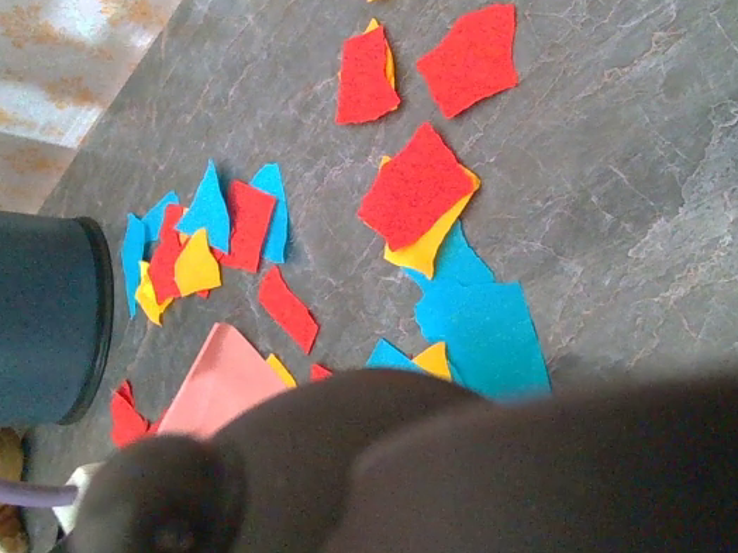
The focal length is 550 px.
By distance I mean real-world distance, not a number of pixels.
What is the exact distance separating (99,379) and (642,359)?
0.53 meters

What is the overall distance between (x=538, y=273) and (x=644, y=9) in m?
0.12

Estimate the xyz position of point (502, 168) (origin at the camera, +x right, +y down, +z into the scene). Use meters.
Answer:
(0.066, -0.054, 0.267)

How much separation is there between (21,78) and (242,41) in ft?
0.97

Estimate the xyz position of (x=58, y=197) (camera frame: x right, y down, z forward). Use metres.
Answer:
(-0.397, -0.102, 0.720)

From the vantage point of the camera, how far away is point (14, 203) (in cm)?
76.9

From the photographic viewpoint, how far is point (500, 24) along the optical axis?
0.27 metres

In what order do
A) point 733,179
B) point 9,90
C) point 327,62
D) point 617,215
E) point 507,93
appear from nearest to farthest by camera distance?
1. point 733,179
2. point 617,215
3. point 507,93
4. point 327,62
5. point 9,90

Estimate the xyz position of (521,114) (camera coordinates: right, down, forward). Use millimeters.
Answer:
(75, -79, 261)

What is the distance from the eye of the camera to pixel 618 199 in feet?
0.74

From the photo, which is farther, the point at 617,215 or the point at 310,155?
the point at 310,155

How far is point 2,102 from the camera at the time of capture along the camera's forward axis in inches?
23.90

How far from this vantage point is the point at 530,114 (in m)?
0.26

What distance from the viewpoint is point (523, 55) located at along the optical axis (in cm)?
26.3

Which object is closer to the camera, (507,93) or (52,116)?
(507,93)

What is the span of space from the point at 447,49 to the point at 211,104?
24.8cm

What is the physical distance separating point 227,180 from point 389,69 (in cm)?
18.0

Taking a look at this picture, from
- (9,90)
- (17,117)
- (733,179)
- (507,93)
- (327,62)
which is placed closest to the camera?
(733,179)

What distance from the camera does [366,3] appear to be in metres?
0.34

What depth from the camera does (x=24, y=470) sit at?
708 millimetres

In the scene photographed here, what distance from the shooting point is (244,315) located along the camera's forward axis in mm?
410

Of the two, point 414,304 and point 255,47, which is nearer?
point 414,304

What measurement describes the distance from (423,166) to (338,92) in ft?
0.32
